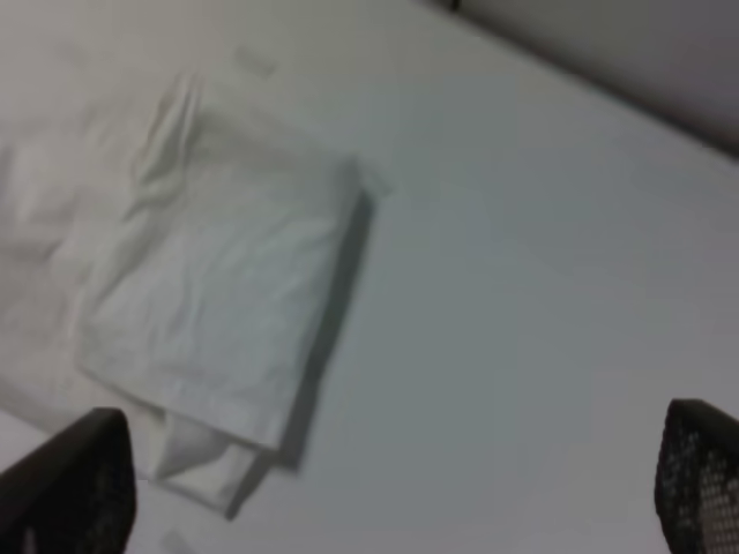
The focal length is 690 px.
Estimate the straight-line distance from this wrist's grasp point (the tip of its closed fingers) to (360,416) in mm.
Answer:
287

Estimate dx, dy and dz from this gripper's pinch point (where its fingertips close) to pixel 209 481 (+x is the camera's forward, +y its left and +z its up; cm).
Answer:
(25.9, 9.0, -7.8)

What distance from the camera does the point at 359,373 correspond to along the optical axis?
40.8 centimetres

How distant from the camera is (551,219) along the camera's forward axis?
1.502 ft

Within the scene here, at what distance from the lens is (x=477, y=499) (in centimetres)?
40.6

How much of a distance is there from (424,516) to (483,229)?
0.588 ft

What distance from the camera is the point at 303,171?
0.428 meters

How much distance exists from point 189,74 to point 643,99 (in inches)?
12.85

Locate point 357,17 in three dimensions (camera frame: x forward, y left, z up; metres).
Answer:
(0.461, 0.006, 0.174)

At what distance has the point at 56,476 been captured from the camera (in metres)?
0.095

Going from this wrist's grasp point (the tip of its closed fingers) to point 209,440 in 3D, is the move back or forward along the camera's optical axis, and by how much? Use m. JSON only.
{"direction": "forward", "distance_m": 0.264}

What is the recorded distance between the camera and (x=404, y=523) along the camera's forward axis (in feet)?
1.293

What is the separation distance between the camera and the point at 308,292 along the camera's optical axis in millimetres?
412

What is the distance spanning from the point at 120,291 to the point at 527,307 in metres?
0.244

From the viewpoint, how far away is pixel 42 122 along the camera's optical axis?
1.330 ft

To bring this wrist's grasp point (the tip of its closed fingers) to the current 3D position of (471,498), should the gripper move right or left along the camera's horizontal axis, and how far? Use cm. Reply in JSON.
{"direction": "right", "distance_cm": 5.6}

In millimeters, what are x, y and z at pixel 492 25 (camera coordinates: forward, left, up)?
(503, -90, 184)

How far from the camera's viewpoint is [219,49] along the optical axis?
0.436 metres

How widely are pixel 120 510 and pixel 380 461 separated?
0.295 metres

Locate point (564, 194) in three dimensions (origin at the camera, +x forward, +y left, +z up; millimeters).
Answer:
(464, -131, 58)

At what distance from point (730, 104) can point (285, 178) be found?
1.052 feet

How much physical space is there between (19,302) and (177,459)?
0.122 meters
